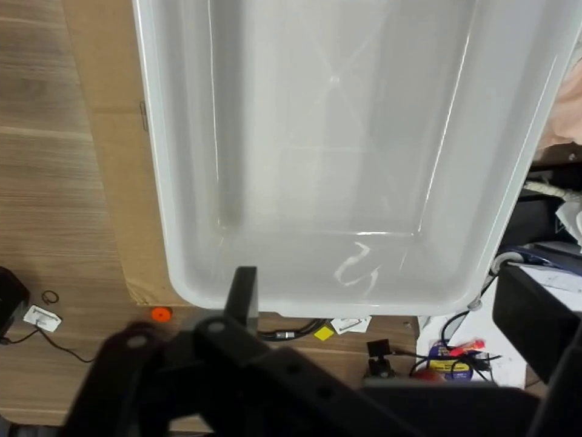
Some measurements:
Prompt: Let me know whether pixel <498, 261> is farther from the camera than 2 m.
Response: No.

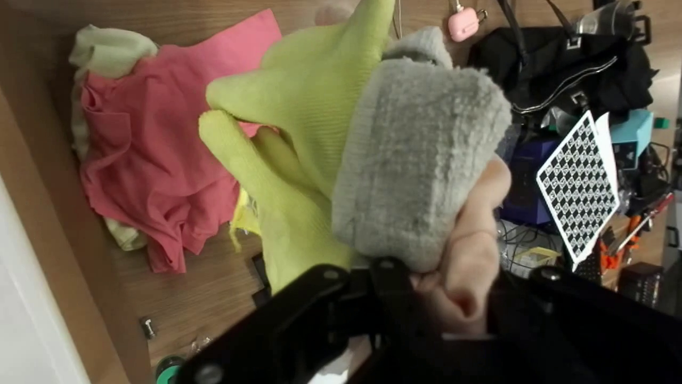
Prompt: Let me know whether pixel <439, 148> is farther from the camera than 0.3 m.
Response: No.

